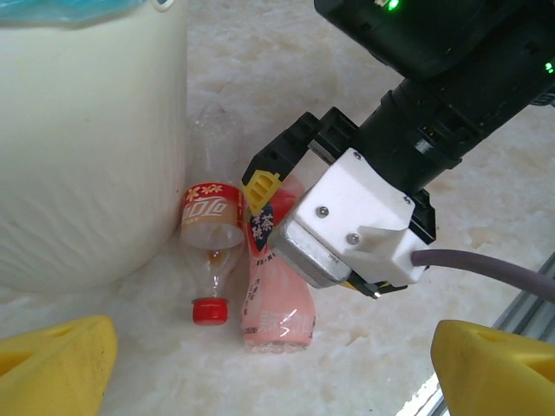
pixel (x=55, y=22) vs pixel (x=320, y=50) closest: Pixel (x=55, y=22)
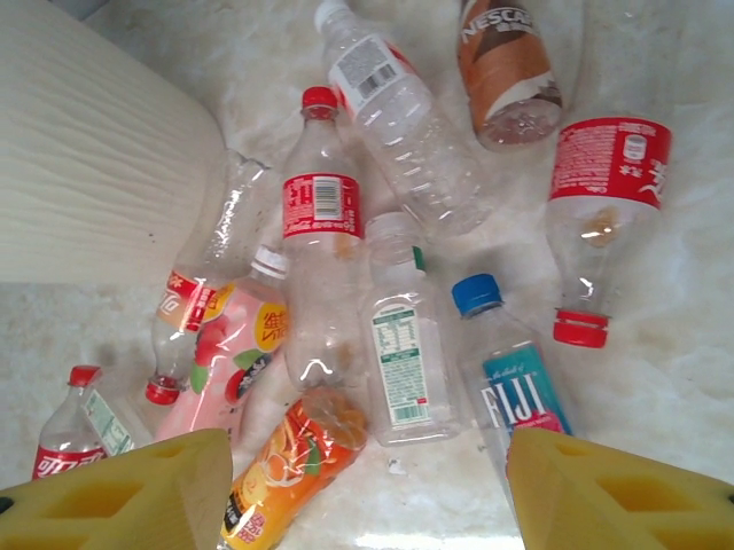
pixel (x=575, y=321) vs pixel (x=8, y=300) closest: Pixel (x=575, y=321)
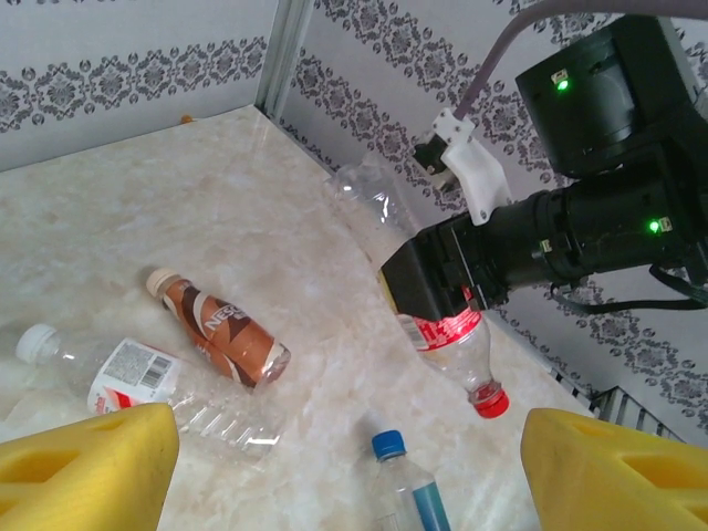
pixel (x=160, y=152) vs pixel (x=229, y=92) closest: Pixel (x=160, y=152)
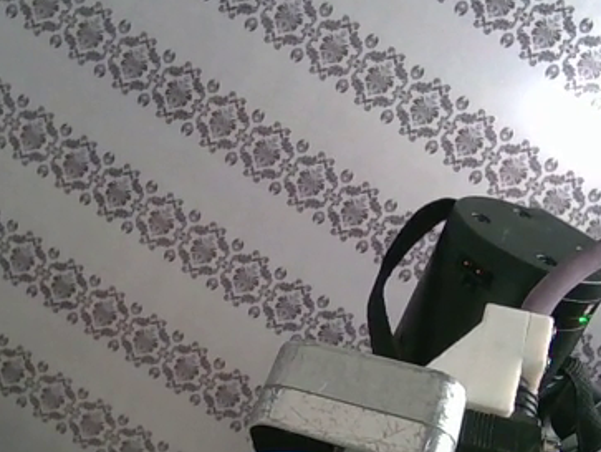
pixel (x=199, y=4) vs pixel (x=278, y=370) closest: Pixel (x=278, y=370)
